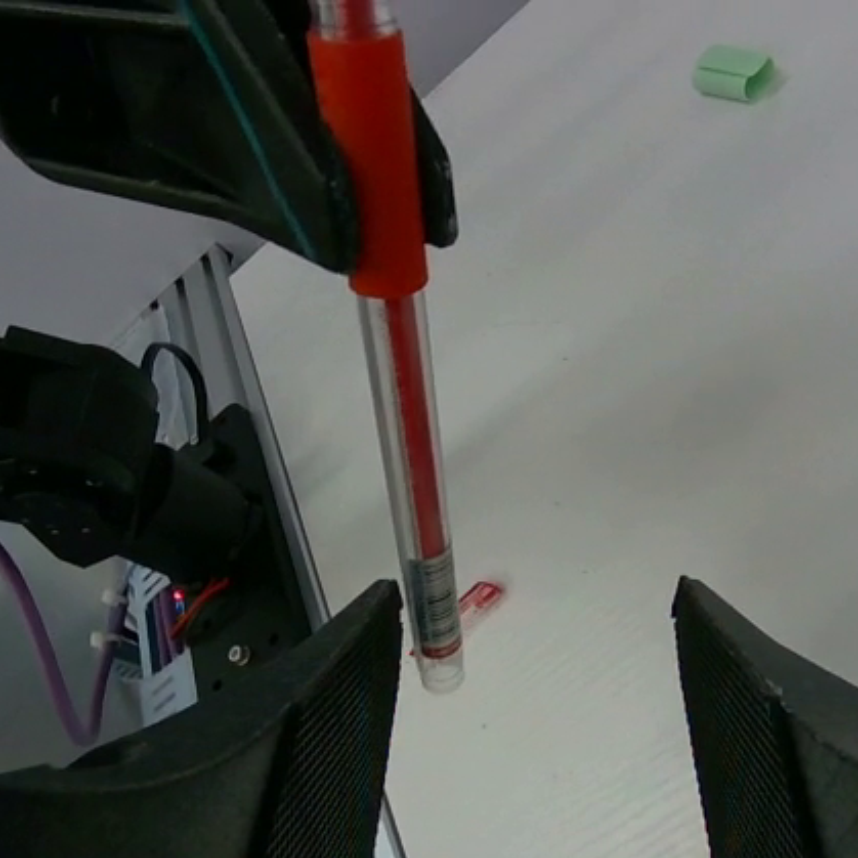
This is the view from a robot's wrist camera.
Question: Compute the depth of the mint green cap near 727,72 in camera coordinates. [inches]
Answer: 16.0 inches

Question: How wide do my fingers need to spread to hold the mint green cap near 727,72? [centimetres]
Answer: 2.6 centimetres

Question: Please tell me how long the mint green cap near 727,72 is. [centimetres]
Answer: 4.0 centimetres

